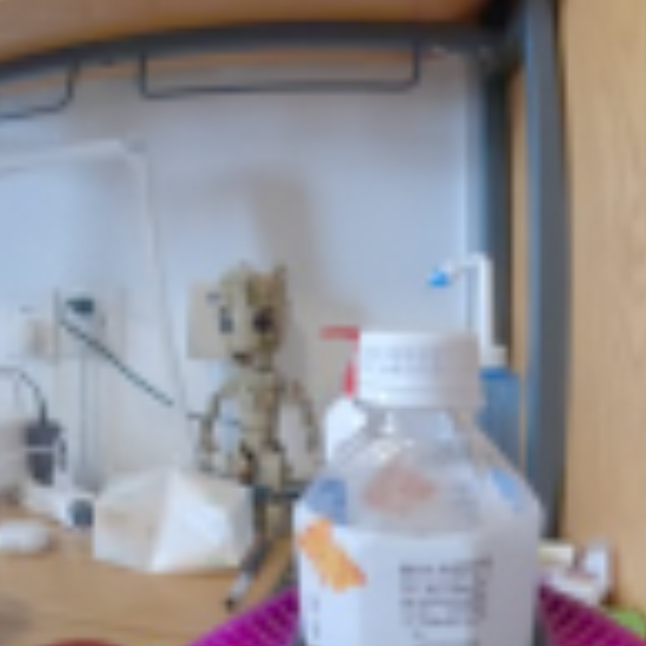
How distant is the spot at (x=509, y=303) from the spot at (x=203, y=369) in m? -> About 0.343 m
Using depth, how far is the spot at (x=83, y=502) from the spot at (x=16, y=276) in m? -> About 0.313 m
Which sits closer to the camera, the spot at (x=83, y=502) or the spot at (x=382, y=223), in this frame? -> The spot at (x=83, y=502)
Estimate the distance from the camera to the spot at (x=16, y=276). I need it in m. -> About 0.656 m
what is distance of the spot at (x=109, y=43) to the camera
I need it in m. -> About 0.532 m
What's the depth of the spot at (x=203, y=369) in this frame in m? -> About 0.636 m
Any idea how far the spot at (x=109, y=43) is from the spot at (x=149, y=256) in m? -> About 0.236 m
